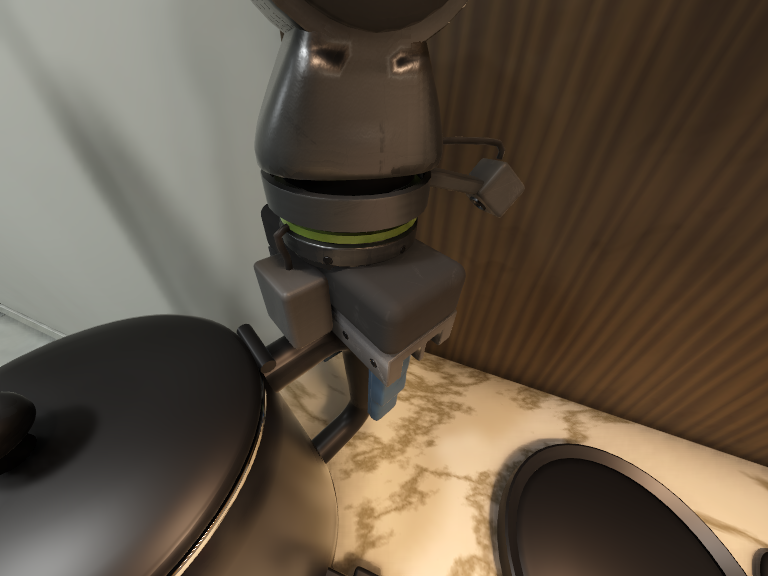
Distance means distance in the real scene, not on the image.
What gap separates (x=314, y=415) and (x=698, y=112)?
38.3 centimetres

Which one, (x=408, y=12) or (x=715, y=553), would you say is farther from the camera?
(x=715, y=553)

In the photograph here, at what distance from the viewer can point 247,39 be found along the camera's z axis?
25.1 cm

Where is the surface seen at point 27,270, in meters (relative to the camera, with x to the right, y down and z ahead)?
(-1.171, -0.057, 0.908)

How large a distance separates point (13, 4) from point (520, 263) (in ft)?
2.08

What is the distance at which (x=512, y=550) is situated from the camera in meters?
0.21

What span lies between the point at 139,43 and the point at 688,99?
476mm

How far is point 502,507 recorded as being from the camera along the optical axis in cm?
24.0

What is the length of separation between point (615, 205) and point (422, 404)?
26.0 centimetres

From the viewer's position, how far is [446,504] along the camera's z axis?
0.821 feet

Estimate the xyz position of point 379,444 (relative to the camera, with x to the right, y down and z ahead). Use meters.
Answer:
(-0.005, 0.162, 0.286)

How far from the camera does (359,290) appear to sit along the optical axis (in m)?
0.11

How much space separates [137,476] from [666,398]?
42.1cm

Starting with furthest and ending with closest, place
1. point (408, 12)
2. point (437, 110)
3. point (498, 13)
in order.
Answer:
point (498, 13), point (437, 110), point (408, 12)

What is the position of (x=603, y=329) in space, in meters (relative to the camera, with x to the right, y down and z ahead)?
(0.210, 0.040, 0.264)

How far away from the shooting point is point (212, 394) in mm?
106

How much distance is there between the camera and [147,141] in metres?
0.37

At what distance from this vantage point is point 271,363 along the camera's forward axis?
0.12m

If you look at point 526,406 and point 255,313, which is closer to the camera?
point 526,406

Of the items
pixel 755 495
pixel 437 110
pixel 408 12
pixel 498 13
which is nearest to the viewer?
pixel 408 12

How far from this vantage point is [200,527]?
3.16 inches

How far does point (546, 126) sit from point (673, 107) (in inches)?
2.57

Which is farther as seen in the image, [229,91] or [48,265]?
[48,265]
